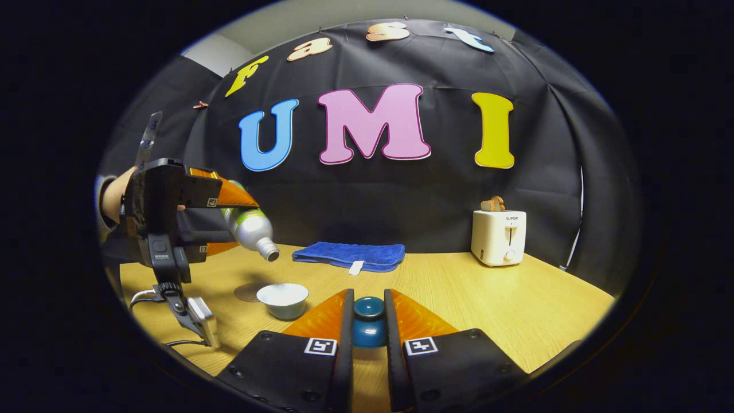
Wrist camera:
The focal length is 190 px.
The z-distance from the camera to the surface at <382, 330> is 9.5 centimeters.
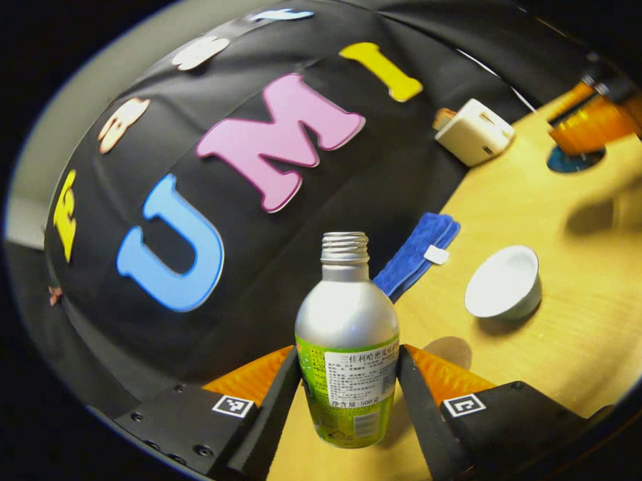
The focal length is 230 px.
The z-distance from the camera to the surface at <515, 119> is 50.7 centimeters.
